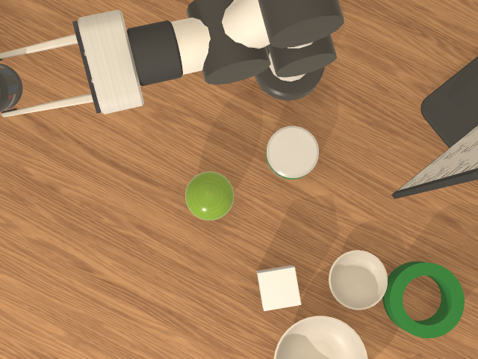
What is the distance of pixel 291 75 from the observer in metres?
0.85

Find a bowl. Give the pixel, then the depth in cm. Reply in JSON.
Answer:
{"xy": [358, 280], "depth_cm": 95.3}

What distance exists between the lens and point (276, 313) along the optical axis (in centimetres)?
95.2

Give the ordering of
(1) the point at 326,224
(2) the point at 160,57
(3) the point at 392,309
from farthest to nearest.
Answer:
(1) the point at 326,224
(3) the point at 392,309
(2) the point at 160,57

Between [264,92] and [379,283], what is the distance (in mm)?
365

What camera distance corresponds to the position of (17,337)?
949 millimetres

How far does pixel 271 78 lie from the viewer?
37.51 inches

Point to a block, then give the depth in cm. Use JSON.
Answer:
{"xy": [278, 287], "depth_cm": 89.8}

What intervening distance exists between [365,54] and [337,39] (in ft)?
0.18

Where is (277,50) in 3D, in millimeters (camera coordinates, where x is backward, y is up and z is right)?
(-799, 176, 52)

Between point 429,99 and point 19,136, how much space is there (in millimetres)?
687

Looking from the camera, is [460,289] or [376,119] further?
[376,119]

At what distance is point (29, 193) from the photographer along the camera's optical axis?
38.22 inches

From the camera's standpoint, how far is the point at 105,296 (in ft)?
3.13

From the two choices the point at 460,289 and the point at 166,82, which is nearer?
the point at 460,289

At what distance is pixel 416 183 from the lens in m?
0.80

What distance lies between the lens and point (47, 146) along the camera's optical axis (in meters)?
0.98

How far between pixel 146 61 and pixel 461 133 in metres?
0.55

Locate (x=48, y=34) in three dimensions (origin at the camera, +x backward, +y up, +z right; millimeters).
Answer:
(-997, 247, -325)
